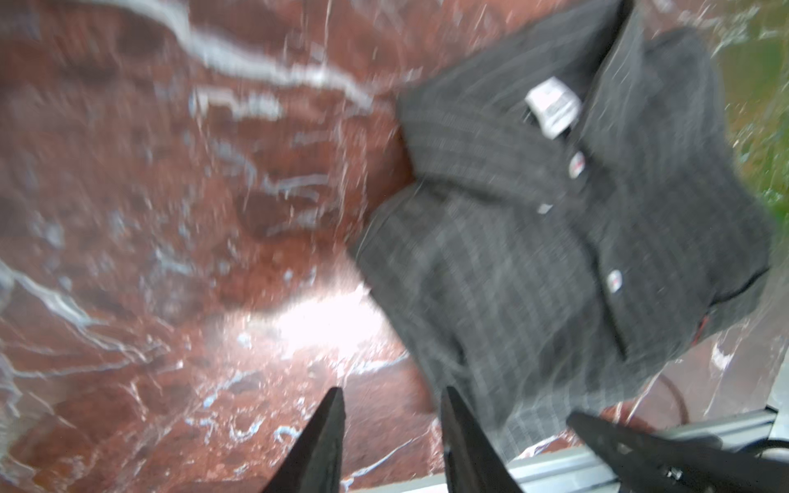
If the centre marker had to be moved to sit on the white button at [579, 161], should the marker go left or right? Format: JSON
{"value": "right"}
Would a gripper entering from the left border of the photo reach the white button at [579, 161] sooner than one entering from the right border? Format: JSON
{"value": "no"}
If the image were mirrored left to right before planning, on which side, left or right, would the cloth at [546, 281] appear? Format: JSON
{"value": "left"}
